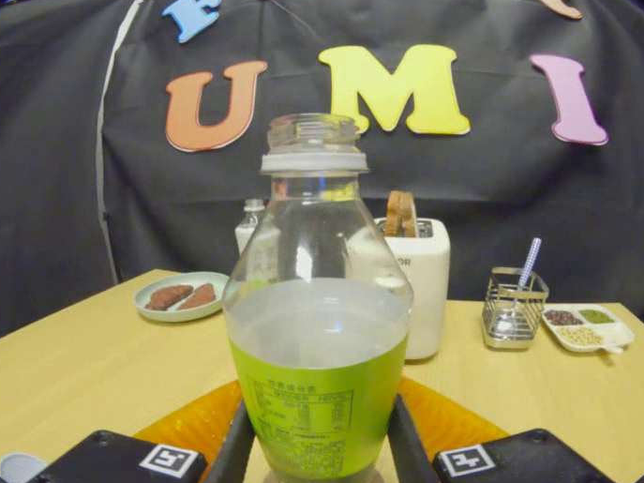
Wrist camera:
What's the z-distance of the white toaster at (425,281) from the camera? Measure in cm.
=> 31.1cm.
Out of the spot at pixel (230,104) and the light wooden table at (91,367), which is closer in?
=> The light wooden table at (91,367).
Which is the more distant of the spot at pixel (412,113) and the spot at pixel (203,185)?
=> The spot at pixel (203,185).
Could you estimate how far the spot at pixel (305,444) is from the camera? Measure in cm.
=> 8.8cm.
